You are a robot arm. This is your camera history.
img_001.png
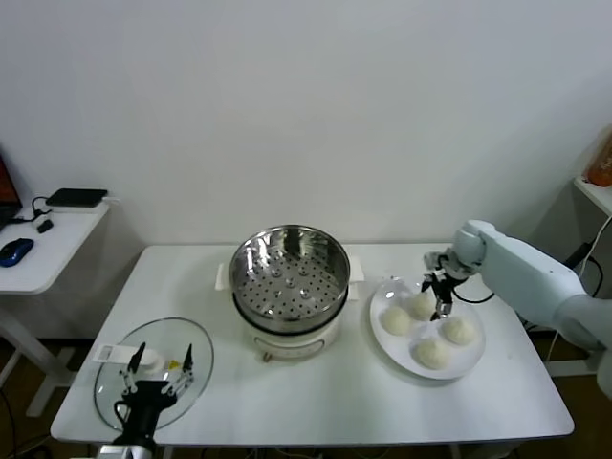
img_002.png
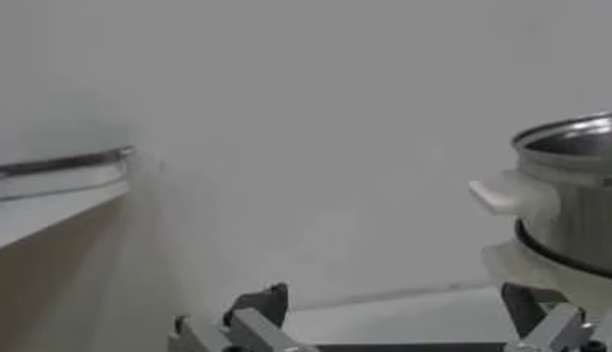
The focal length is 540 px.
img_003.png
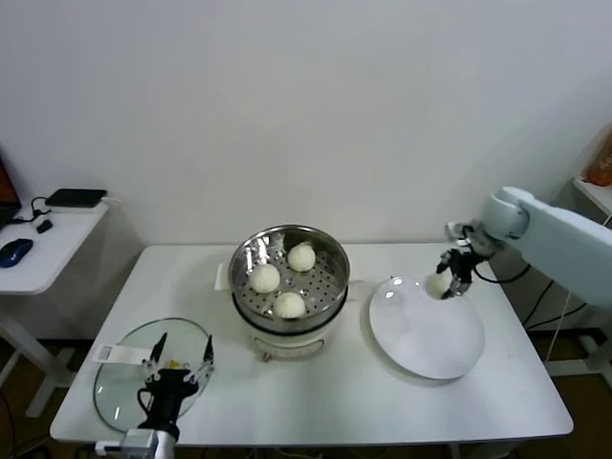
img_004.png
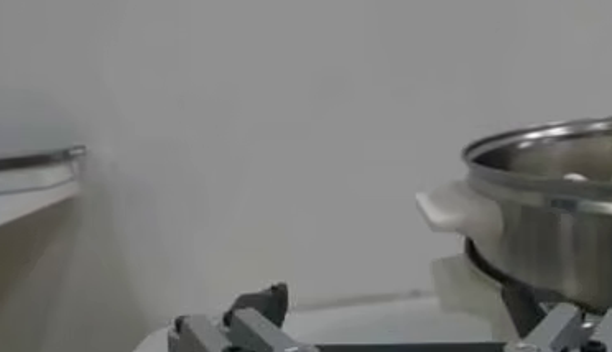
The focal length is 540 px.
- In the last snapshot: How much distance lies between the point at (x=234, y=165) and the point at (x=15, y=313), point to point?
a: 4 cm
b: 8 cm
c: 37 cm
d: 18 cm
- c
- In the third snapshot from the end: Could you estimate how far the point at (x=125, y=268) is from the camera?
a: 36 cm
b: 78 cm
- b
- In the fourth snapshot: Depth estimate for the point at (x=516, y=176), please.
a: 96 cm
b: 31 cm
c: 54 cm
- b
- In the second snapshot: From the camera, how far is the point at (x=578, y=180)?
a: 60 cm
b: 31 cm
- b
